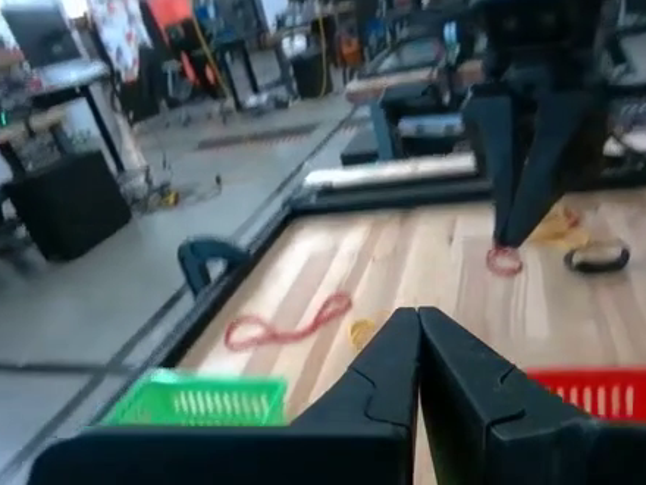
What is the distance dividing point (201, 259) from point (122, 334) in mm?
1943

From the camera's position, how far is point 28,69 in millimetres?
3940

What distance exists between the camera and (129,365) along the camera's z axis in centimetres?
206.7

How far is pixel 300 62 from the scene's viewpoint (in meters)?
5.752

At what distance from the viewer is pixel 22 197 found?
10.443ft

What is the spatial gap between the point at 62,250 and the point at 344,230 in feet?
10.493

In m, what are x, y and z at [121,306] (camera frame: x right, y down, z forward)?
(-1.025, 0.328, 2.560)

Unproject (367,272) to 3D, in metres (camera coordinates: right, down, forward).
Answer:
(0.048, 0.032, 0.502)

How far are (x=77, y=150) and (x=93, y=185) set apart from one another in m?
0.334

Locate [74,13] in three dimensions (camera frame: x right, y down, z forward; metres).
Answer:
(-2.074, -1.921, 4.254)

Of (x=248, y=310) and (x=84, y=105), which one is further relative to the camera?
(x=84, y=105)

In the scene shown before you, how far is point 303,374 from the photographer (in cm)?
38.8

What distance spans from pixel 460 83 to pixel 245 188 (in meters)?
2.488

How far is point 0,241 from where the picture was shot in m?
3.724

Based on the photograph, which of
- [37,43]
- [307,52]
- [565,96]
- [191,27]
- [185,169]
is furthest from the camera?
[307,52]

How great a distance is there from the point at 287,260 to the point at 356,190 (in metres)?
0.178

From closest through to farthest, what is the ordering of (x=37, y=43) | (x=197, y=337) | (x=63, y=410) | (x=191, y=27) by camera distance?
(x=197, y=337), (x=63, y=410), (x=37, y=43), (x=191, y=27)

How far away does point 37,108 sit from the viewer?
370.7 cm

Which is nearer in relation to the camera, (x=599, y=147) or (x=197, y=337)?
(x=599, y=147)

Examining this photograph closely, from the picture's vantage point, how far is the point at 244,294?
52.7cm

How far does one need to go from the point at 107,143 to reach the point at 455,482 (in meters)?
4.785

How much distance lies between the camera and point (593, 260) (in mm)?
409

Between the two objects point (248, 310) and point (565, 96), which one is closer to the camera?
point (565, 96)
